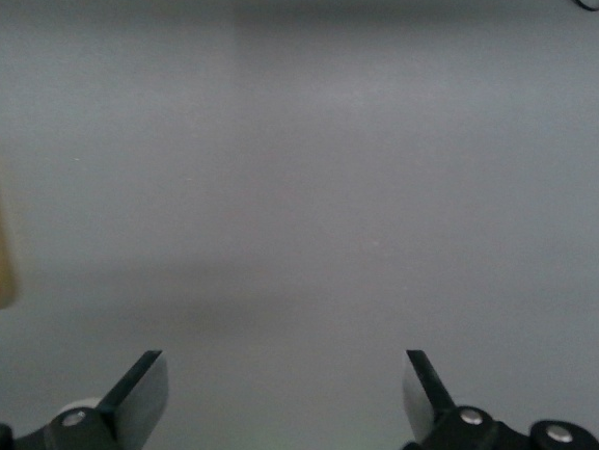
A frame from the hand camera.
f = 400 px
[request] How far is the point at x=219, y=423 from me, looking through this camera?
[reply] 0.670 m
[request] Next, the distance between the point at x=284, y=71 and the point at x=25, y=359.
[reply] 0.607 m
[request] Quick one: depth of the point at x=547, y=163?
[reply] 0.594 m
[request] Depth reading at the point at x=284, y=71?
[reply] 0.566 m
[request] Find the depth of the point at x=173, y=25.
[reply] 0.554 m
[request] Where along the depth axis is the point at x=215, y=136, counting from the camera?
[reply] 0.582 m
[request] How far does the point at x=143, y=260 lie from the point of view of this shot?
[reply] 0.616 m
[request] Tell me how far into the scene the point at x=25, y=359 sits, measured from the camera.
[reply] 0.644 m
